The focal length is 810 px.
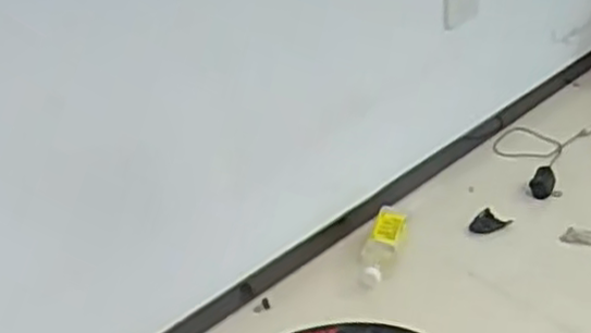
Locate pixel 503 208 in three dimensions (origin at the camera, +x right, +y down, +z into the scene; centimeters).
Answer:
(38.3, 7.8, 148.7)

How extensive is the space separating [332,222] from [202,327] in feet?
1.027

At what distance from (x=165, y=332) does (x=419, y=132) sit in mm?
704

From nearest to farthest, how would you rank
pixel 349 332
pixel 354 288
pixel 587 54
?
pixel 349 332 < pixel 354 288 < pixel 587 54

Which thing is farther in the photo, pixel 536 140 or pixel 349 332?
pixel 536 140

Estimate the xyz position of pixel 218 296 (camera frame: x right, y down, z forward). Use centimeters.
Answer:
(-12.8, 21.6, 133.7)

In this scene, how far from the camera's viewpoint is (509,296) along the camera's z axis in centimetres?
132.6

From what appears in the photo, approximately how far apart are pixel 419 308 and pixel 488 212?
0.858 feet

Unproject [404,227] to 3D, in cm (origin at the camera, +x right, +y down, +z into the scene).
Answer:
(18.7, 10.7, 138.8)

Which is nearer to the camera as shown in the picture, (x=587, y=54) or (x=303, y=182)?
(x=303, y=182)

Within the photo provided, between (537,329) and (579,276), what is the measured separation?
136mm

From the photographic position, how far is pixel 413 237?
1418 mm

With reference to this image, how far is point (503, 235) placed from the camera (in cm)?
142.8

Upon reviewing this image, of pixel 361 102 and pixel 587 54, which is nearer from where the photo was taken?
pixel 361 102

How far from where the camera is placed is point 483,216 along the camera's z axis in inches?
57.31

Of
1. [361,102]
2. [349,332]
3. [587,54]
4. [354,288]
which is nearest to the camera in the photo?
[349,332]

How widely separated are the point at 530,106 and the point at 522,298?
2.000 ft

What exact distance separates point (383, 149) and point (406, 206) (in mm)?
206

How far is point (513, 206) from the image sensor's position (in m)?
1.500

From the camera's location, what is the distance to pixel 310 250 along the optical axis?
4.639ft

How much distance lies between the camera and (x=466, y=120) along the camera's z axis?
5.594ft

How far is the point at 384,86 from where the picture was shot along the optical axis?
1568 mm

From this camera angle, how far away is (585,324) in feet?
4.147
